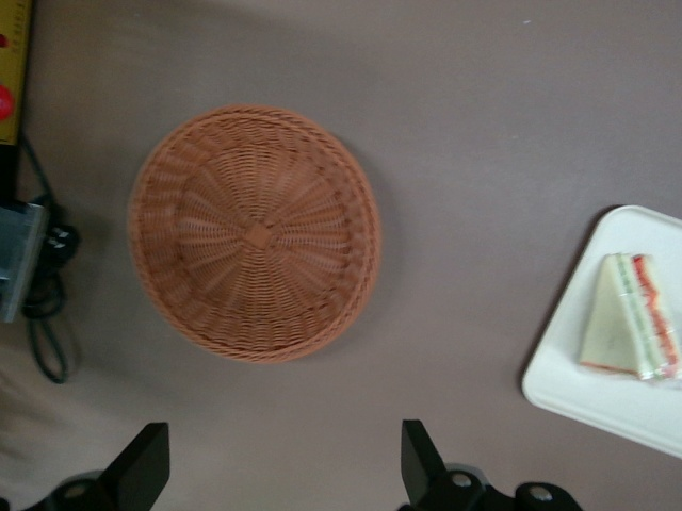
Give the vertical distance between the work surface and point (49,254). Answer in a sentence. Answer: Relative to the work surface, the height of point (49,254) is 3.3cm.
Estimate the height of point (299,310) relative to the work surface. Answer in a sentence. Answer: Point (299,310) is 1.9cm above the work surface.
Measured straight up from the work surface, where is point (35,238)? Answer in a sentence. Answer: Measured up from the work surface, point (35,238) is at 7.3cm.
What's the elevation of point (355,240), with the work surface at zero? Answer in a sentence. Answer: Point (355,240) is 2.8cm above the work surface.
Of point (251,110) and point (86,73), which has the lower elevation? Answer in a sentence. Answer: Of point (251,110) and point (86,73), point (86,73) is lower.
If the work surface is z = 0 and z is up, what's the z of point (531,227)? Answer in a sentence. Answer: Measured up from the work surface, point (531,227) is at 0.0cm.
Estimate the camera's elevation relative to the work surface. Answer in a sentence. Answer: The camera is 50.4cm above the work surface.
